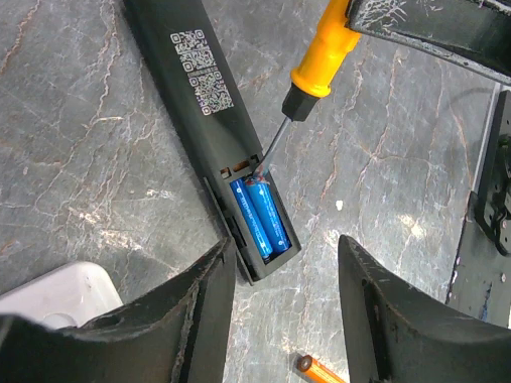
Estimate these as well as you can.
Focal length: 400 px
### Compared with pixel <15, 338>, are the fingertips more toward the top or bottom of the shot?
Top.

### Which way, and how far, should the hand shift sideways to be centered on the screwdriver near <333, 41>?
Right by 0.019 meters.

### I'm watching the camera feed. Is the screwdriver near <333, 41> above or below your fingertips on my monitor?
Above.

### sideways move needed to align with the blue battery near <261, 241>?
Left by 0.013 meters.

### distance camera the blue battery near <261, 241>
Approximately 0.203 meters.

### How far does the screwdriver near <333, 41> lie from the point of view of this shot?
Approximately 0.152 meters.

